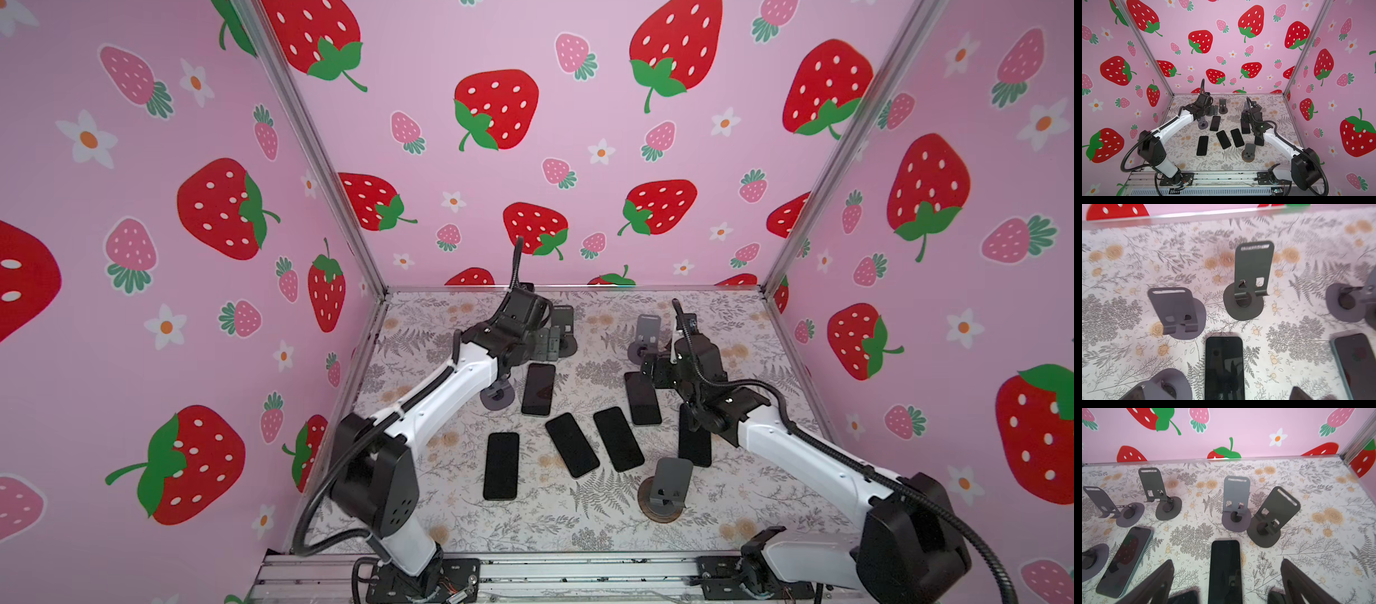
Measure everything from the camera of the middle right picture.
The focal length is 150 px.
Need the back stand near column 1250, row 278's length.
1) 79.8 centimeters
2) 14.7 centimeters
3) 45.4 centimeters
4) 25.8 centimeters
2
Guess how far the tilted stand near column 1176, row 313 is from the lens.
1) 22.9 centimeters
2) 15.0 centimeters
1
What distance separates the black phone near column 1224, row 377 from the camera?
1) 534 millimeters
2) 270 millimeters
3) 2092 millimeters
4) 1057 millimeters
2
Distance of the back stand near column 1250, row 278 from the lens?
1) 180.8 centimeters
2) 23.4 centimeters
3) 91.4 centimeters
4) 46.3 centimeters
2
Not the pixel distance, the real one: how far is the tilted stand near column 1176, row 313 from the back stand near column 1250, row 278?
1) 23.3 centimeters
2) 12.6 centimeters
2
